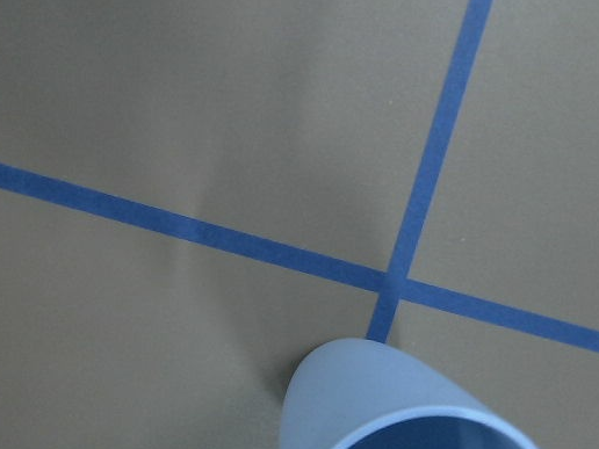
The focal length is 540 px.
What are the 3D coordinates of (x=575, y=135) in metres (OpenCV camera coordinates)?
(0.123, -0.040, 0.245)

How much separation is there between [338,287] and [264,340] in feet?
0.134

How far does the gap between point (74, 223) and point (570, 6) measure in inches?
9.10

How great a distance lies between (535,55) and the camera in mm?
239

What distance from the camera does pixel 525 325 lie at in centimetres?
25.4

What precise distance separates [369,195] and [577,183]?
9.6 centimetres

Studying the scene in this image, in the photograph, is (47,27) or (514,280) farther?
(514,280)

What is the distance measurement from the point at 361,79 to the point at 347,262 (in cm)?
7.9

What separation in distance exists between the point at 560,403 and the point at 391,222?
122 millimetres

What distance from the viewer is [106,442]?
0.236 meters

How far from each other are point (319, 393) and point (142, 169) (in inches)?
4.55

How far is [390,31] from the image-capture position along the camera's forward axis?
0.229m

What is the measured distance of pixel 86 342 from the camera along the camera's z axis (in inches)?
9.04

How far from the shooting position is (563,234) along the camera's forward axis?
25.0cm

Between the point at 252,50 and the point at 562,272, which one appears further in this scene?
the point at 562,272

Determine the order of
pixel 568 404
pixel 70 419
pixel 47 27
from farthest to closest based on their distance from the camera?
1. pixel 568 404
2. pixel 70 419
3. pixel 47 27

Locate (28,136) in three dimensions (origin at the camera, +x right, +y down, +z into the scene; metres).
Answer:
(-0.110, -0.036, 0.217)

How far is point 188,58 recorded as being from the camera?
221 millimetres

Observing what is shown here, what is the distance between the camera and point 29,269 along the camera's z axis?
0.223 m

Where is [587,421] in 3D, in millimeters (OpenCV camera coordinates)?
(140, 96, 264)

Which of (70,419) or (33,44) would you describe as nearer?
(33,44)

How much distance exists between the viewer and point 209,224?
23.0cm

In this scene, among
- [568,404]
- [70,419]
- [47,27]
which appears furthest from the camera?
[568,404]
